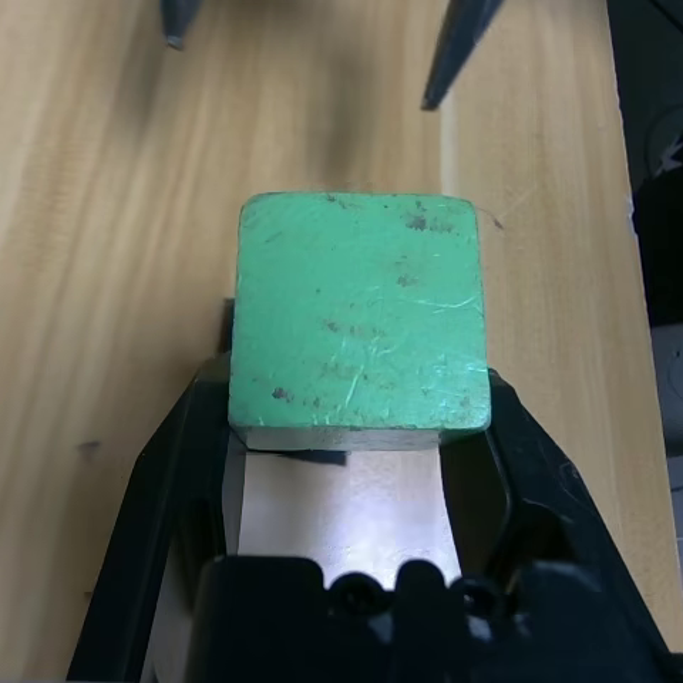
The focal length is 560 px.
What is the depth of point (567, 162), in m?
0.25
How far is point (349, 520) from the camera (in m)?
0.18
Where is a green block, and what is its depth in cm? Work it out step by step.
Pixel: (359, 340)
Edge pixels: (235, 320), (483, 320)
Size in pixels = 483 − 235 = 248 px
Actual size ≈ 4.0 cm
Depth = focal length × actual size / size in pixels = 560 × 4.0 / 248 = 9.0 cm
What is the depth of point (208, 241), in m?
0.21
